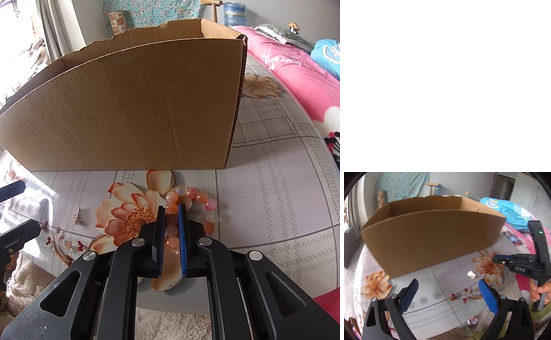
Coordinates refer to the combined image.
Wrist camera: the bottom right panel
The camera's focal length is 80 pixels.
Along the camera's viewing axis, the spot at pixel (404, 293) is 0.070m out.
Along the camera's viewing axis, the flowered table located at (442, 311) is 0.107m out.
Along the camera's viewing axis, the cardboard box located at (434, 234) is 0.101m out.
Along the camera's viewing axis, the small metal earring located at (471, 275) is 0.158m out.
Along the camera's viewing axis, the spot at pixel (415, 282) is 0.096m out.
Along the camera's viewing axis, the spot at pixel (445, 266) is 0.164m out.
